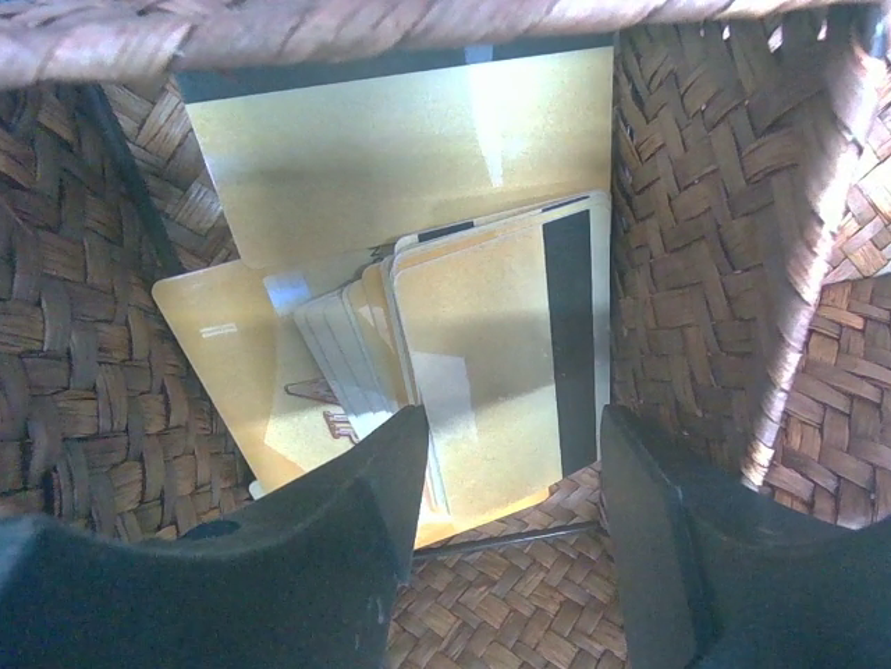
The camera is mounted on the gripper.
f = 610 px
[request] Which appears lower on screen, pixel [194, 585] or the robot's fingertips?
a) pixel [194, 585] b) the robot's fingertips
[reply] a)
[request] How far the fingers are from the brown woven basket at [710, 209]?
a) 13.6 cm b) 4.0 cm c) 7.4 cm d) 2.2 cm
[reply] c)
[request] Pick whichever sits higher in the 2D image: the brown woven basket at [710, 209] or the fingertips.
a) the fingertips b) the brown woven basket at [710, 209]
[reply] b)
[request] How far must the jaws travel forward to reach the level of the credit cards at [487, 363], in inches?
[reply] 0.4 in
